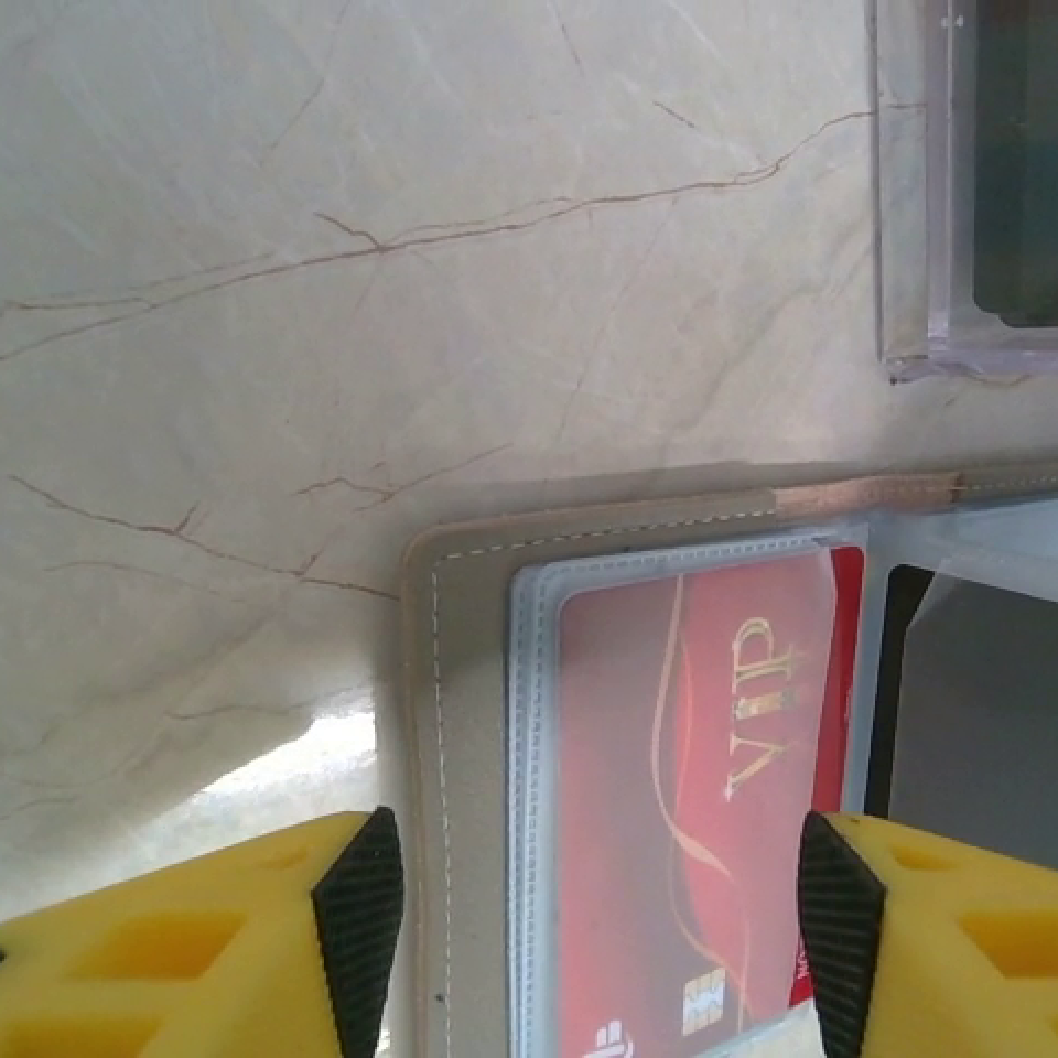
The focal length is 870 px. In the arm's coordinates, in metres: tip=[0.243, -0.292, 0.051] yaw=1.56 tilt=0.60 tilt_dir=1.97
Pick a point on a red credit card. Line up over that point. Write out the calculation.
Red credit card: pixel (702, 682)
Spot straight below the gripper: (501, 767)
Error right in the image ~ 0.032 m
Error up in the image ~ 0.005 m
Image right, in the arm's axes = (cos(yaw), sin(yaw)) = (cos(1.56), sin(1.56)) = (0.011, 1.000)
Image up, in the arm's axes = (-sin(yaw), cos(yaw)) = (-1.000, 0.011)
Move = error right * image right + error up * image up = 0.032 * (0.011, 1.000) + 0.005 * (-1.000, 0.011) = (-0.005, 0.032) m
Target = tip + move = (0.243, -0.292) + (-0.005, 0.032) = (0.238, -0.260) m
Length of the move = sqrt((-0.005)**2 + 0.032**2) = 0.032 m
Lined up before moving (within 0.02 m)? 0.032 >= 0.02, so no
